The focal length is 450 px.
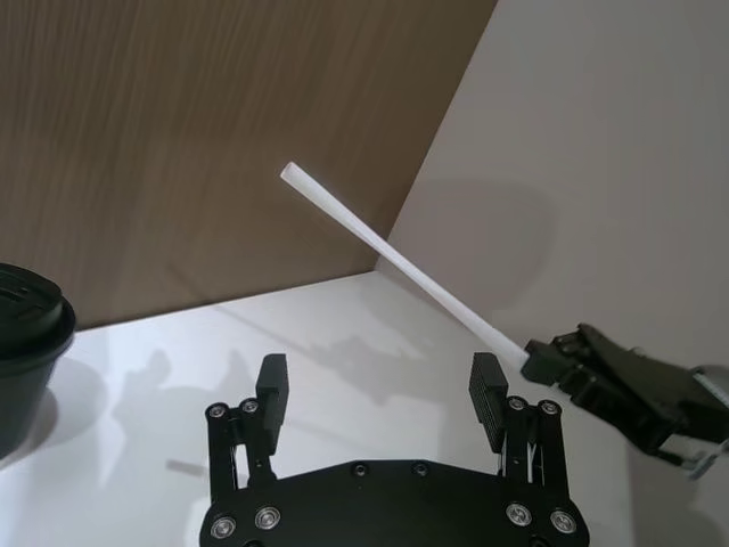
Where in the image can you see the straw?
(404, 261)

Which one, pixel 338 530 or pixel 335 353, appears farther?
pixel 335 353

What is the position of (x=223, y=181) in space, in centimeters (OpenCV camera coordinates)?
(-13.4, -9.0, 43.1)

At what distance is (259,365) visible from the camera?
0.45m

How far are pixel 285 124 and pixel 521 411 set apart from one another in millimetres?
391

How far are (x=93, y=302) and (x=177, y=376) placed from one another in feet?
0.31

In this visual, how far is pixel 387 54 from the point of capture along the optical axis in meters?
0.54

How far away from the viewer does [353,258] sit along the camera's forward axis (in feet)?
2.39

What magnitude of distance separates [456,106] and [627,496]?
0.59 m

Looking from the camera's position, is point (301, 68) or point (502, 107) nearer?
point (301, 68)

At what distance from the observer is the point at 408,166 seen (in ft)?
2.38

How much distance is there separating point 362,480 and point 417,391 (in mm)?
375

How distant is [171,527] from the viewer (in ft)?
0.90

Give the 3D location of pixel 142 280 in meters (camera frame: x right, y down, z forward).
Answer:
(-0.202, 0.005, 0.410)

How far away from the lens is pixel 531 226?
0.66 m

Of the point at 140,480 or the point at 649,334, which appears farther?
the point at 649,334

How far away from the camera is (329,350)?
1.684 ft

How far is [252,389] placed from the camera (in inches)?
16.21
